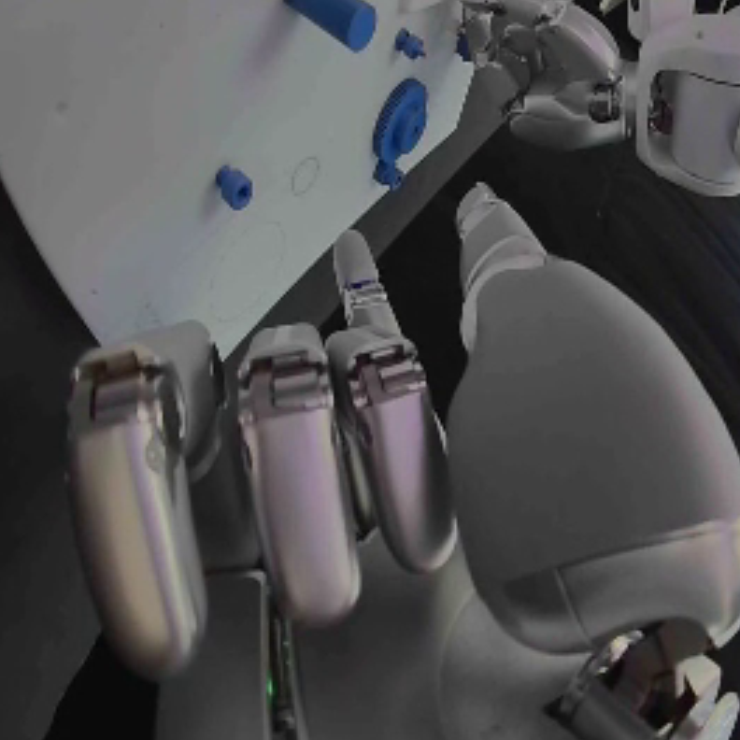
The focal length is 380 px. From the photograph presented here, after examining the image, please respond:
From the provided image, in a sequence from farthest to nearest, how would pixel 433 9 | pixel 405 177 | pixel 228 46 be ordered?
pixel 405 177 → pixel 433 9 → pixel 228 46

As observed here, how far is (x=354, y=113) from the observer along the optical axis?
0.228 meters

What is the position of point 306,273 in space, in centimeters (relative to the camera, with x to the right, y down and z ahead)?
(-5.6, -6.5, 32.4)

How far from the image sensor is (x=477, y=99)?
0.419 metres

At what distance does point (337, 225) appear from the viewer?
30.4 centimetres

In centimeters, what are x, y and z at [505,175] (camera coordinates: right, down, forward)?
(39.4, -46.5, 100.6)

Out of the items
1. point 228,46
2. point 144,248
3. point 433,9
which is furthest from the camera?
point 433,9

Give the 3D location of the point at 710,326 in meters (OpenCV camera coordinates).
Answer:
(1.178, -0.077, 0.955)

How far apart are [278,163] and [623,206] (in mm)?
1361

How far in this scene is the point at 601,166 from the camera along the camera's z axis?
1.141 metres

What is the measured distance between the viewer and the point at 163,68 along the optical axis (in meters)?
0.104

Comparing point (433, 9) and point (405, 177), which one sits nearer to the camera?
point (433, 9)

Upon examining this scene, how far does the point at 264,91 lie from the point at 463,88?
29.3cm

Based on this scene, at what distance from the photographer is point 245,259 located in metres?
0.229

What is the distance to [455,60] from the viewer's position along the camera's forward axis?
295mm

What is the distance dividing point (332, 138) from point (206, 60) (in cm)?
12.2

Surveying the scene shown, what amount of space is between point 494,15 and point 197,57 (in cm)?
23.0

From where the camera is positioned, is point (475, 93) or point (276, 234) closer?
point (276, 234)

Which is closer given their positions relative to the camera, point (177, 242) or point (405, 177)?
point (177, 242)

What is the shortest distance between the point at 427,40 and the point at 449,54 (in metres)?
0.053

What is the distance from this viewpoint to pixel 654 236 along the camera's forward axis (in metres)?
1.062

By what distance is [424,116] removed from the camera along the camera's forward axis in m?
0.280

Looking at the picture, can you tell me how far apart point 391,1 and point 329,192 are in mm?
116
